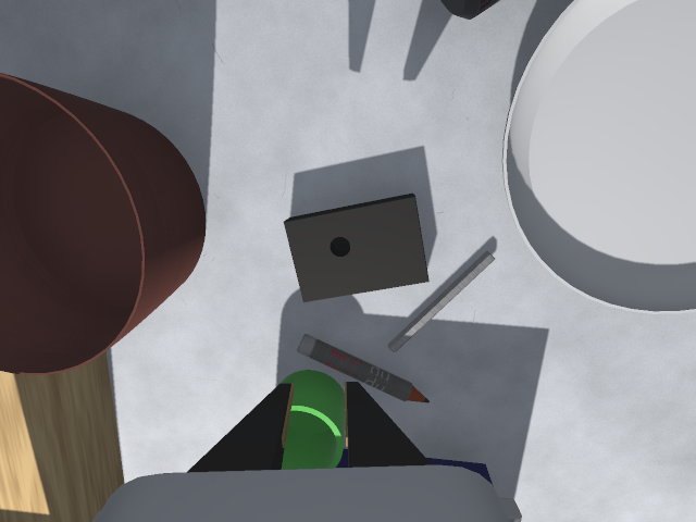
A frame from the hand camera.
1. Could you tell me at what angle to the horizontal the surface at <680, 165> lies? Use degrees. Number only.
0
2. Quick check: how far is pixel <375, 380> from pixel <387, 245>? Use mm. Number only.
85
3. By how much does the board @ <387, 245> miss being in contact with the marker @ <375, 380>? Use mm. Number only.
25
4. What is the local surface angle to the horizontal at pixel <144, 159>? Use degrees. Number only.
85
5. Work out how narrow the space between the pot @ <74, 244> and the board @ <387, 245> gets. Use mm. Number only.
49
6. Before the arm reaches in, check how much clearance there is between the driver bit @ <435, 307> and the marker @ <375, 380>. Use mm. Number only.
14
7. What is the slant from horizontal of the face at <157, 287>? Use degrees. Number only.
86
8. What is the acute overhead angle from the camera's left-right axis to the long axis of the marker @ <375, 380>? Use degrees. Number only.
25
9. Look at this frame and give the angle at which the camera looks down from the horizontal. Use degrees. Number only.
74
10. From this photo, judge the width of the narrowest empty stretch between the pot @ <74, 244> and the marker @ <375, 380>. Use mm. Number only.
78
